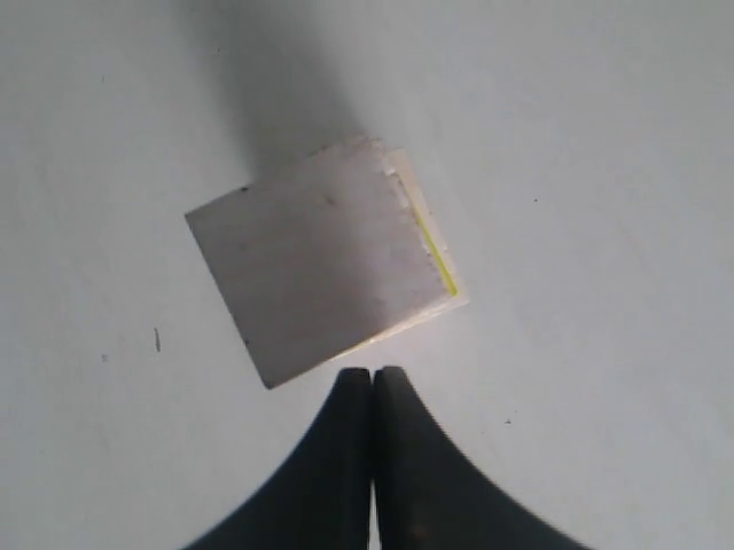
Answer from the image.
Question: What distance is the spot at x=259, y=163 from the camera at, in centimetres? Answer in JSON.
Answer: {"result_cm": 35.0}

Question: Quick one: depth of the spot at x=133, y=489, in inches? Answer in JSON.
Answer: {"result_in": 13.0}

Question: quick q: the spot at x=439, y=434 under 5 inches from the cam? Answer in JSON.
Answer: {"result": true}

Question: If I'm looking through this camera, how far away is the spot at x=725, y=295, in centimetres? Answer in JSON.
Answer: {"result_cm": 33.3}

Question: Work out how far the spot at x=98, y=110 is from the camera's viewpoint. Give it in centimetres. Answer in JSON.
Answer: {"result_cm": 35.7}

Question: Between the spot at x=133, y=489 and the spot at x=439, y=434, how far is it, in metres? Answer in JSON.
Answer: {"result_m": 0.303}

